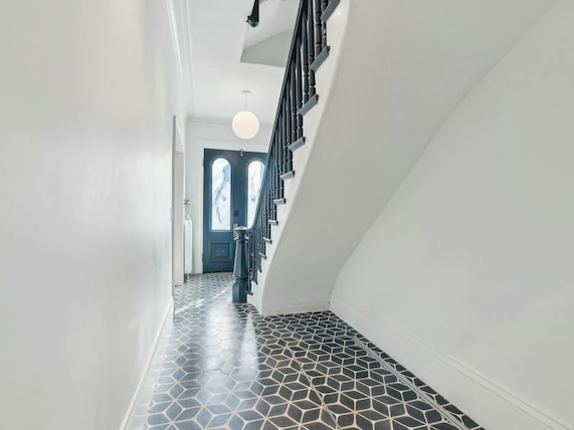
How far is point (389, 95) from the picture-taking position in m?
1.74

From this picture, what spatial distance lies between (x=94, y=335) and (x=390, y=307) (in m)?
2.17

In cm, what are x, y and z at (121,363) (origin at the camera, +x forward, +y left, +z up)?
(141, 76, -68)

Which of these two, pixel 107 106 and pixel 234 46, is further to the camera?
pixel 234 46

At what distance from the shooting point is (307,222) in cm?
256

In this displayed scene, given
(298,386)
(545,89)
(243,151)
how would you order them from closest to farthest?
(545,89), (298,386), (243,151)

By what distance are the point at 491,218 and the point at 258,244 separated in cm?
244

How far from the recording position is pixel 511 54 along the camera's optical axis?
150 cm

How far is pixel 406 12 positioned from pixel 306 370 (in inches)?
90.2

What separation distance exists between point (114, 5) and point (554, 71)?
1855 mm

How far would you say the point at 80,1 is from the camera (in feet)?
2.96

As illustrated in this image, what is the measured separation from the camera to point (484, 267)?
1730mm

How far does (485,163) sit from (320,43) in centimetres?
117

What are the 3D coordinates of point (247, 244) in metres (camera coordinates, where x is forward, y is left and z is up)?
(3.99, 0.51, -0.38)

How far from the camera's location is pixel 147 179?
79.3 inches

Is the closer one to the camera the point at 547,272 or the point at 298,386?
the point at 547,272

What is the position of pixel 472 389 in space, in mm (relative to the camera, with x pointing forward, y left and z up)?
(1775, -1074, -1006)

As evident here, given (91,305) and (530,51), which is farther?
(530,51)

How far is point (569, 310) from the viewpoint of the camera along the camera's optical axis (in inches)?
53.6

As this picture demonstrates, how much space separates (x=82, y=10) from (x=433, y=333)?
8.06 feet

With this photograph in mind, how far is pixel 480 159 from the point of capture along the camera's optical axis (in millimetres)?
1692

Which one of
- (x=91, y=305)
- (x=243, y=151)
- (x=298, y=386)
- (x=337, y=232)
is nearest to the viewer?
(x=91, y=305)

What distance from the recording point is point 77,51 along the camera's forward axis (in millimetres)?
887
